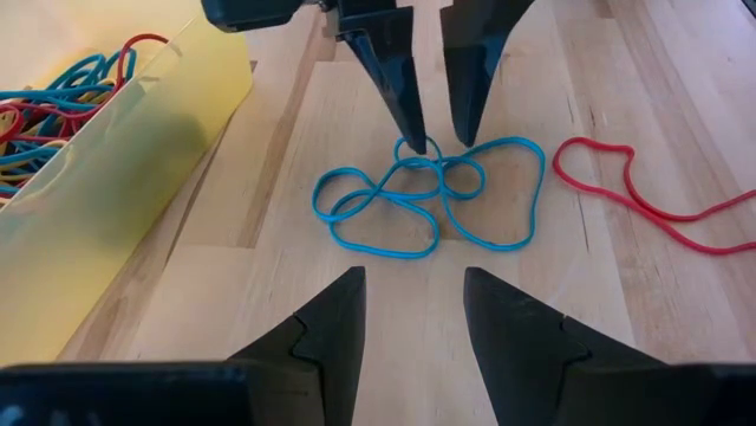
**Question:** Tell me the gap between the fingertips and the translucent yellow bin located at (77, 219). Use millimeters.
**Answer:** From the end effector fingertips to the translucent yellow bin located at (77, 219) it is 150 millimetres.

